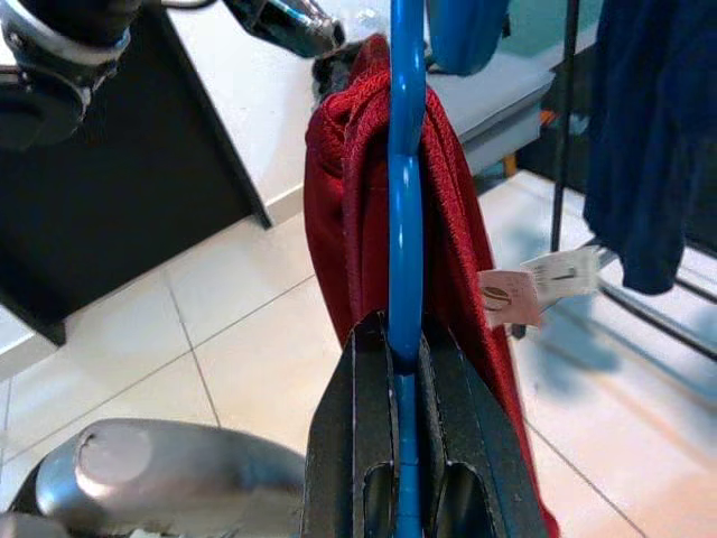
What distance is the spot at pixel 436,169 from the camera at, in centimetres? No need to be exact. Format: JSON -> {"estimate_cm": 10}
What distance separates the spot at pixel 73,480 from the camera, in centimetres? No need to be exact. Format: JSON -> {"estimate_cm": 31}
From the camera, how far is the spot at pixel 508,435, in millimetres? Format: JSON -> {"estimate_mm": 71}
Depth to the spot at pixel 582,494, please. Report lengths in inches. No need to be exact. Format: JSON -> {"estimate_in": 31}
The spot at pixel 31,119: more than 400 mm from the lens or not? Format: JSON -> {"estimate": false}
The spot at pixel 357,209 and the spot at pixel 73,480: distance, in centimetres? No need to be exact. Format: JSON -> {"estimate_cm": 33}
